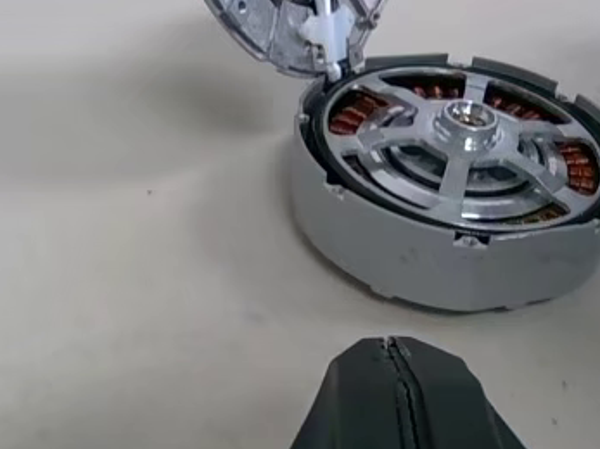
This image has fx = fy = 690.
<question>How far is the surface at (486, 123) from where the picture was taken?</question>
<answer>That's 0.194 meters.</answer>
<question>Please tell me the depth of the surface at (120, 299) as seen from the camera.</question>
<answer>Its depth is about 0.167 meters.</answer>
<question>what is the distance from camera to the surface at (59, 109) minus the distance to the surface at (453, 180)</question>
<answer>The surface at (59, 109) is farther by 0.059 meters.</answer>
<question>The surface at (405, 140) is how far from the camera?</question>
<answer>I'd estimate 0.188 meters.</answer>
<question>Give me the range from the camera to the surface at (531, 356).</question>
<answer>It's roughly 0.159 meters from the lens.</answer>
